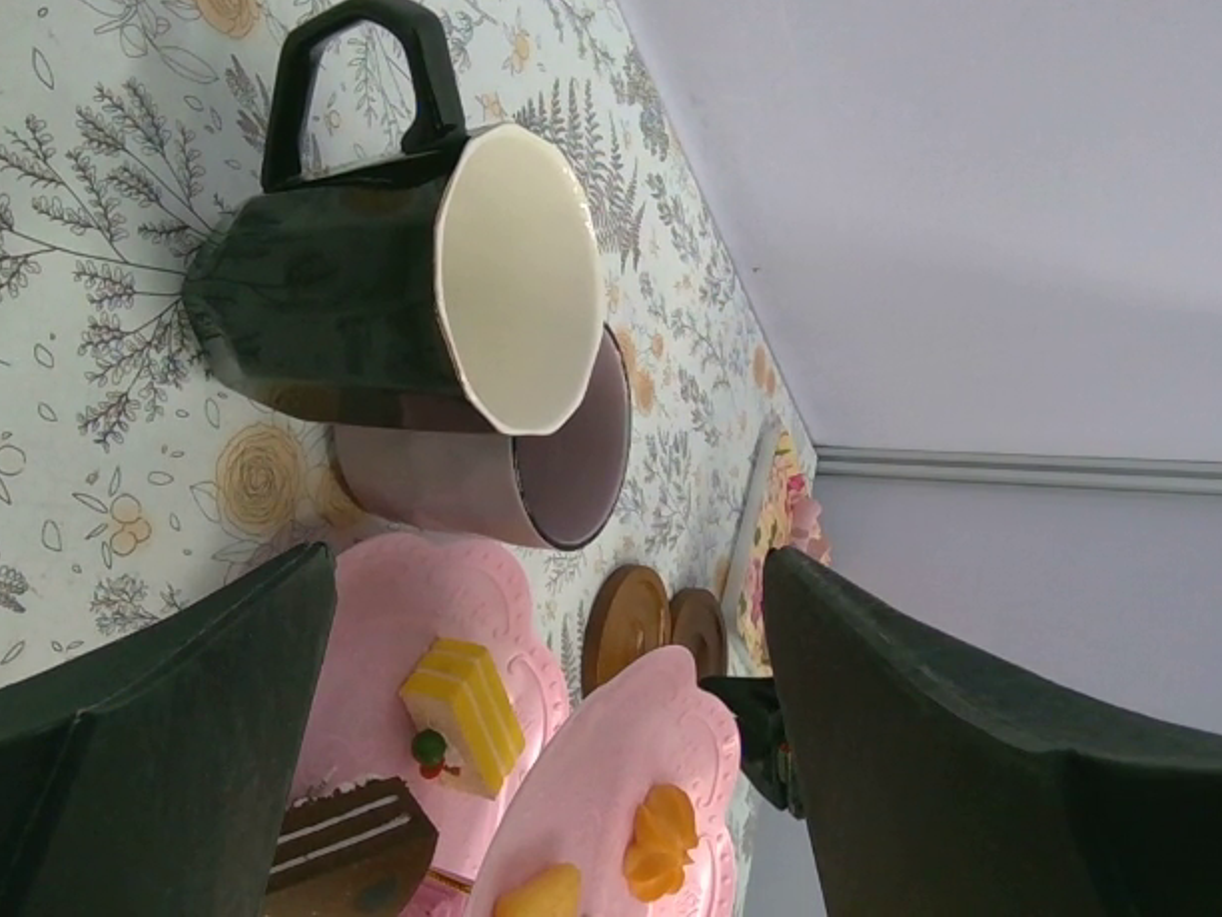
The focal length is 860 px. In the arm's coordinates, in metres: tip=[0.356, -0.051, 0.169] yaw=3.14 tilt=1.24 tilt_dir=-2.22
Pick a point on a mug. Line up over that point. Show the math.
Mug: pixel (396, 288)
Spot straight below the gripper: (28, 510)
Gap right in the image ≈ 0.032 m
Gap up in the image ≈ 0.056 m
Image right, in the arm's axes = (cos(yaw), sin(yaw)) = (cos(3.14), sin(3.14)) = (-1.000, 0.002)
Image up, in the arm's axes = (-sin(yaw), cos(yaw)) = (-0.002, -1.000)
Move = gap right × image right + gap up × image up = 0.032 × (-1.000, 0.002) + 0.056 × (-0.002, -1.000) = (-0.032, -0.056) m
New position = tip + move = (0.356, -0.051) + (-0.032, -0.056) = (0.324, -0.107) m
Distance to move = √((-0.032)² + (-0.056)²) = 0.064 m
Lined up already (within 0.02 m)? 0.064 ≥ 0.02, so no
